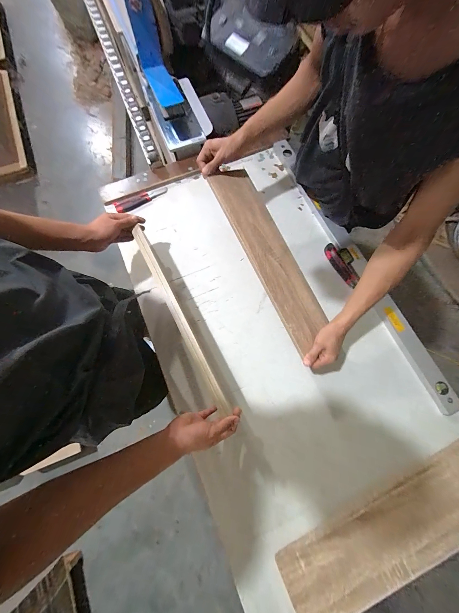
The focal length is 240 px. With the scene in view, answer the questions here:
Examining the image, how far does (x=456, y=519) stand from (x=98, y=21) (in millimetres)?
2029

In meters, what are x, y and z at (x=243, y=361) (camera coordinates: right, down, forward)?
(0.039, 0.153, 0.665)

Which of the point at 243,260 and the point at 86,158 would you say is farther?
the point at 86,158

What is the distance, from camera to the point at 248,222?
0.630 m

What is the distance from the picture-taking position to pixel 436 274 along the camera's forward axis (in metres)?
1.699

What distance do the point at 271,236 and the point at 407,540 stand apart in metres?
0.749

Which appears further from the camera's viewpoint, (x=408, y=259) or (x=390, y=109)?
(x=408, y=259)

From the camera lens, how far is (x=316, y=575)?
0.495 meters

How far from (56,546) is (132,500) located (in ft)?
4.096

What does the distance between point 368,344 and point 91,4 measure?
175.1 cm

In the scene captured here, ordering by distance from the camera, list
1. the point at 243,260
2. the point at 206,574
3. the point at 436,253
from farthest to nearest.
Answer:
the point at 436,253 > the point at 206,574 > the point at 243,260

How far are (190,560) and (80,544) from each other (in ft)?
1.928

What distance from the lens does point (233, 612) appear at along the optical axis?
43.34 inches

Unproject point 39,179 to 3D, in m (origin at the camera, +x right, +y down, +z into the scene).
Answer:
(-1.575, -1.058, 1.925)

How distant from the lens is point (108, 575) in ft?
3.846

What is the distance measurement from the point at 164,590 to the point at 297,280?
1.641 meters

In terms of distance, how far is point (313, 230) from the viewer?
2.586ft

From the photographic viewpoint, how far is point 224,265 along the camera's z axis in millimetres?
741

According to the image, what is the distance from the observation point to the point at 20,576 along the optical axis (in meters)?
0.301

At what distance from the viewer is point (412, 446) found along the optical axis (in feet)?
1.916

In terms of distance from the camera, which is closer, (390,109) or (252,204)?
(390,109)

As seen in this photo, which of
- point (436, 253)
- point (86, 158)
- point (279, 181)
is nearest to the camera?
point (279, 181)

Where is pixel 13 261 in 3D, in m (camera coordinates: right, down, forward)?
(-0.338, -0.071, 0.365)
